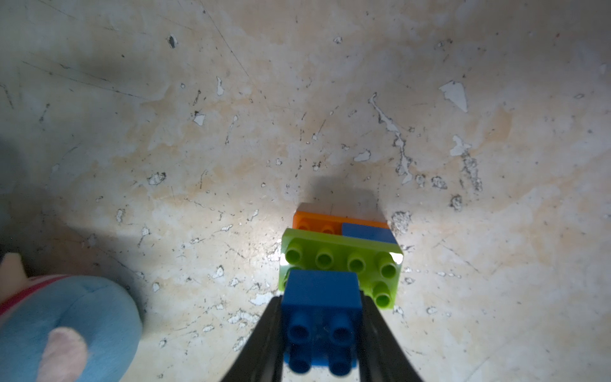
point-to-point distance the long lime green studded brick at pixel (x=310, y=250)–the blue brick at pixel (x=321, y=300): 3 centimetres.
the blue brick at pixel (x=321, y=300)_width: 3 centimetres.
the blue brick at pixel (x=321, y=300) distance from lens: 8 centimetres.
